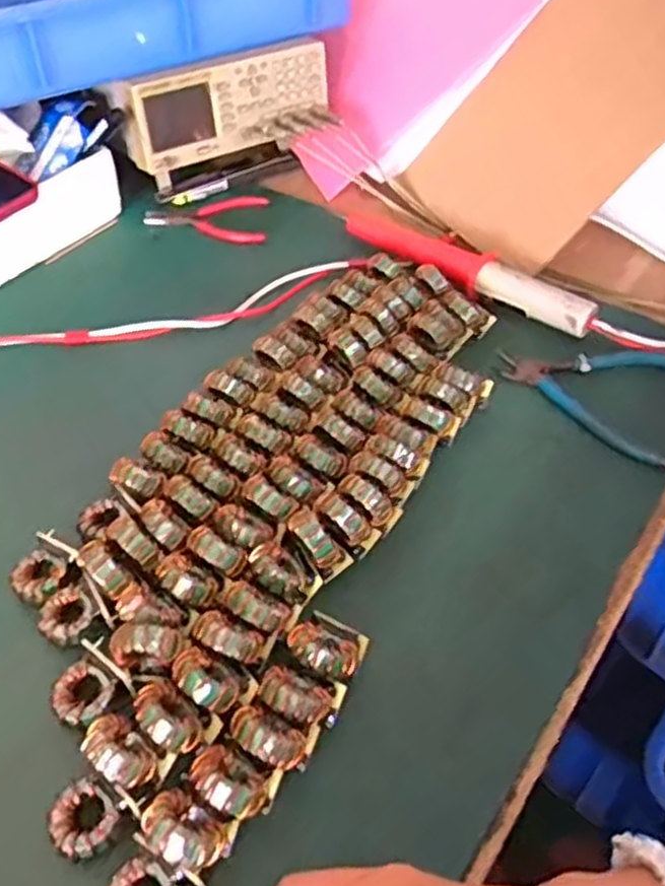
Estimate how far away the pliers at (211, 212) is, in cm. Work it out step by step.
Edges: (143, 222), (269, 200)
Actual span parallel to the image plane ≈ 12.8 cm
Span in the image = √((269 - 143)² + (222 - 200)²) = 128 px
Focal length ≈ 760 px
Distance = focal length · actual span / span in the image = 760 · 12.8 / 128 = 76.0 cm
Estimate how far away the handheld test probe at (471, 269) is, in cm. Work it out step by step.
Edges: (346, 218), (590, 323)
Actual span parallel to the image plane ≈ 23.8 cm
Span in the image = √((590 - 346)² + (323 - 218)²) = 266 px
Distance = focal length · actual span / span in the image = 760 · 23.8 / 266 = 68.0 cm
